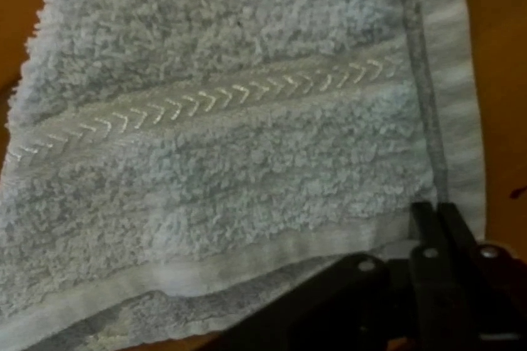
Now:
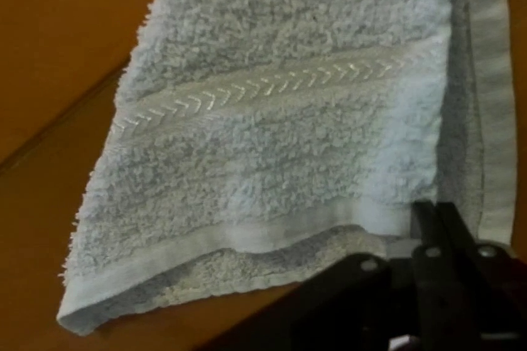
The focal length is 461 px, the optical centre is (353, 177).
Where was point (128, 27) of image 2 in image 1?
[17, 38]
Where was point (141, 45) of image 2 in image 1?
[32, 60]
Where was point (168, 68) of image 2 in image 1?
[67, 87]
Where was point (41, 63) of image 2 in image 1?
out of view
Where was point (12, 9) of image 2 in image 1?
out of view
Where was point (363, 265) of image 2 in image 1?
on the gripper
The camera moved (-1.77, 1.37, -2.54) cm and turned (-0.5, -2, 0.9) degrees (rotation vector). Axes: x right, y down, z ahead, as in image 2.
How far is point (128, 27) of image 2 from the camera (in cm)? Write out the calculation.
Same point in image 1: (17, 38)
Lens distortion: small
Without the rotation = (17, 38) rotated by (0.5, 2, -0.9) degrees = (38, 42)
Disparity in x = 38 − 128 = -90 px
Pixels from centre = 38 − 353 = -315 px
Depth = (focal length × move right − pixels from centre × move ahead) / disparity = (461 × (-1.77) − (-315) × (-2.54)) / (-90) = (-815.97 − 800.1) / (-90) = -1616.07 / (-90) = 18.0 cm
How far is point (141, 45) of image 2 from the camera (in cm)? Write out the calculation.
Same point in image 1: (32, 60)
Lens distortion: small
Without the rotation = (32, 60) rotated by (0.5, 2, -0.9) degrees = (53, 63)
Disparity in x = 53 − 141 = -88 px
Pixels from centre = 53 − 353 = -300 px
Depth = (focal length × move right − pixels from centre × move ahead) / disparity = (461 × (-1.77) − (-300) × (-2.54)) / (-88) = (-815.97 − 762) / (-88) = -1577.97 / (-88) = 17.9 cm
